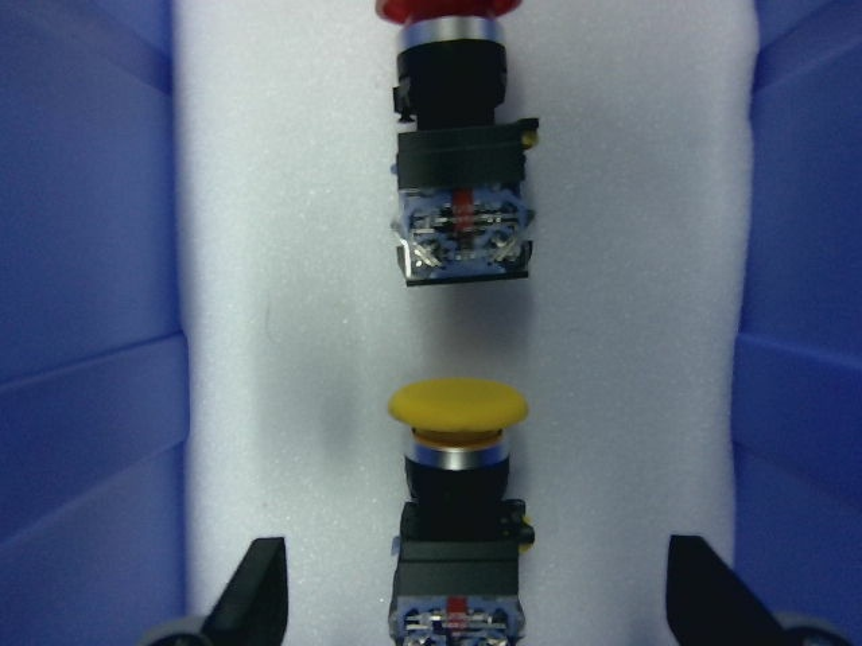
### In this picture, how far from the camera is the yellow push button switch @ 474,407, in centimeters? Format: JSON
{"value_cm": 17.3}

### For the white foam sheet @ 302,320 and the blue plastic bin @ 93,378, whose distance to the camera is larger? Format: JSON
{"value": "white foam sheet"}

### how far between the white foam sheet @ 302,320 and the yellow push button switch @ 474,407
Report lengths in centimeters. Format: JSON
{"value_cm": 5.9}

